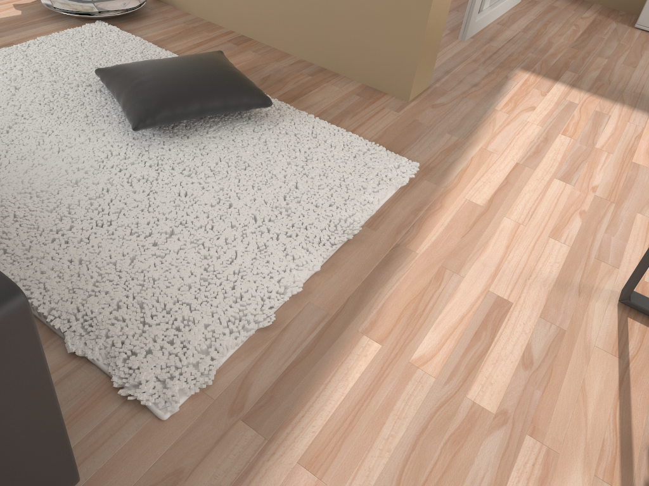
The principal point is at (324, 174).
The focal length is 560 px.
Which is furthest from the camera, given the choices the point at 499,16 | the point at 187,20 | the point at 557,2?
the point at 557,2

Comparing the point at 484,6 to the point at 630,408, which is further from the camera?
the point at 484,6

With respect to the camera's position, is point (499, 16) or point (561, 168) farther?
point (499, 16)

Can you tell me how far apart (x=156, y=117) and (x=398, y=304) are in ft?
3.77

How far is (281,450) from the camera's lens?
132 centimetres

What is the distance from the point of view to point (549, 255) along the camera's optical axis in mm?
1996

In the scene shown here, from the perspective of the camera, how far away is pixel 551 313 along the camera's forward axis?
177cm

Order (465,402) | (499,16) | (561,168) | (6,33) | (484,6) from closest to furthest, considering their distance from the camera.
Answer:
(465,402)
(561,168)
(6,33)
(484,6)
(499,16)

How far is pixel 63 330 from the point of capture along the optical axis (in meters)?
1.48

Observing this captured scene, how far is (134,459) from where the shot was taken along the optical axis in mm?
1262

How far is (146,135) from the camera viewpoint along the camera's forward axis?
7.41 feet

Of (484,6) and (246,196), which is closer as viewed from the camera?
(246,196)

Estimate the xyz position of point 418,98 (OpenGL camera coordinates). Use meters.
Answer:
(0.48, 0.39, -2.86)

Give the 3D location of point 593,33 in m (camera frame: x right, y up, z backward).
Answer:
(1.93, 1.01, -4.00)

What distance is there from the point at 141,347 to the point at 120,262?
1.06ft

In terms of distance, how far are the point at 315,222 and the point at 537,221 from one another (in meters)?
0.88

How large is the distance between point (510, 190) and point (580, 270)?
458mm

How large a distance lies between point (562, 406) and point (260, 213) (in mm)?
1085

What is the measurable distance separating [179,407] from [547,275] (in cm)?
127

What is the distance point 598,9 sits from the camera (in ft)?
14.8

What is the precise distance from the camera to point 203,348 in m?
1.48

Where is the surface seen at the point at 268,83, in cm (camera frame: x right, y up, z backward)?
(-28, 45, -280)

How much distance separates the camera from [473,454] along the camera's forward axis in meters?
1.37
